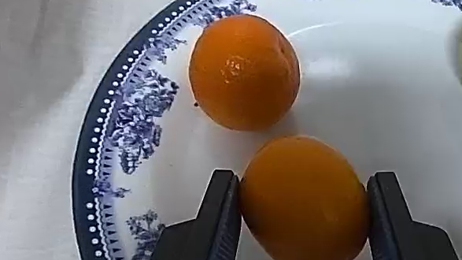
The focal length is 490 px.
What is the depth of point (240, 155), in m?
0.169
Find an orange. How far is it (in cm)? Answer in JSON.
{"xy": [303, 203], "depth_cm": 10.8}
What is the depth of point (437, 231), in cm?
9.5
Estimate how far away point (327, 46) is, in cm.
20.7
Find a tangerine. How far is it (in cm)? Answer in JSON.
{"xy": [244, 71], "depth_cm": 15.7}
